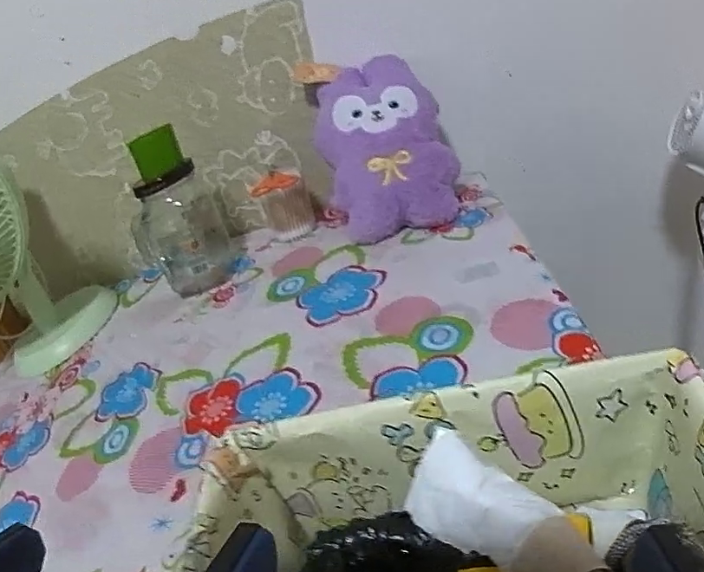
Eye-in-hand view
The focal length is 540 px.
### distance from camera to the spot at [486, 256], in inches?
18.5 inches.

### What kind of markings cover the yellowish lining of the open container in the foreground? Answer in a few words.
Cartoon drawings and stars

### What's the depth of the point at [475, 490] in this frame, in inches?
6.5 inches.

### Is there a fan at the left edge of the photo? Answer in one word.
Yes

### What's the distance from my viewpoint to the spot at [461, 429], in inches?
7.8 inches.

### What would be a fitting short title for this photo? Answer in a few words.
Plush toy on a tabletop

### Tell me the distance from the viewpoint to the spot at [73, 401]. In inches, please.
19.2 inches.

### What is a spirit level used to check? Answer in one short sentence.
It checks whether a surface is perfectly horizontal or vertical.

